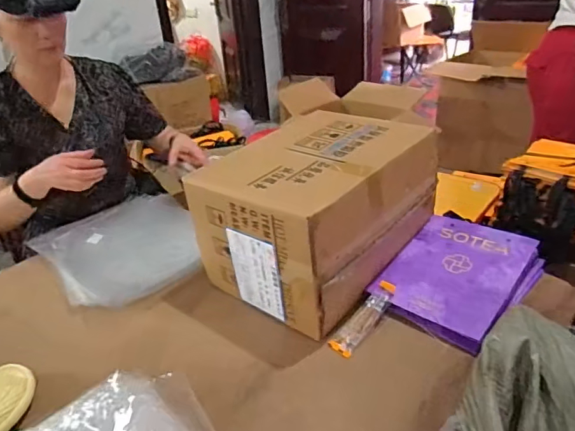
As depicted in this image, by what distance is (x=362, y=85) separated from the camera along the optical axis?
2.271 metres

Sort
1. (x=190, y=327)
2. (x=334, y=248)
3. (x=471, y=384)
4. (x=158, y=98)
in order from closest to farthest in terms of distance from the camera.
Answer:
1. (x=471, y=384)
2. (x=334, y=248)
3. (x=190, y=327)
4. (x=158, y=98)

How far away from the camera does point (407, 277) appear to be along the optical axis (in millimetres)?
820

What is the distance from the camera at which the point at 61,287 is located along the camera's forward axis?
0.897 m

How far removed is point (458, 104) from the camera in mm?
2240

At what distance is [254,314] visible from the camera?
2.690ft

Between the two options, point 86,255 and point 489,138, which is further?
point 489,138

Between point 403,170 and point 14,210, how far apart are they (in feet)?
2.938

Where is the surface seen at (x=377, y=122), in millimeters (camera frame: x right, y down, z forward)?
(177, -183, 904)

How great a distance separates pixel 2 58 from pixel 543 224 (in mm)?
1361

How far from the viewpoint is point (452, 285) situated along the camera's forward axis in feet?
2.576

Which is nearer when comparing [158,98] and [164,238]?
[164,238]

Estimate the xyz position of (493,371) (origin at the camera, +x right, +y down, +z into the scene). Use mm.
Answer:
(267, 203, 599)

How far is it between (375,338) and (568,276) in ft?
2.339

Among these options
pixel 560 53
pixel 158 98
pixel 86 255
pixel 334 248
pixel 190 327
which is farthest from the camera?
pixel 158 98

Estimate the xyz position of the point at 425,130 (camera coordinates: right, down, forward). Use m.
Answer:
(0.253, -0.155, 0.844)

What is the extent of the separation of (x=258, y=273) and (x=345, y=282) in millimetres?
143

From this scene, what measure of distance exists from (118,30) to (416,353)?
2.429 meters

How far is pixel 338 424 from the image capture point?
0.622 m

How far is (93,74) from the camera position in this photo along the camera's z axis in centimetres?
117.7

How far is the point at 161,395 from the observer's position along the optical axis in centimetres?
61.1

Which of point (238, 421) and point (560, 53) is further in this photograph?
point (560, 53)

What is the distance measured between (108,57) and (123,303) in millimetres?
2110
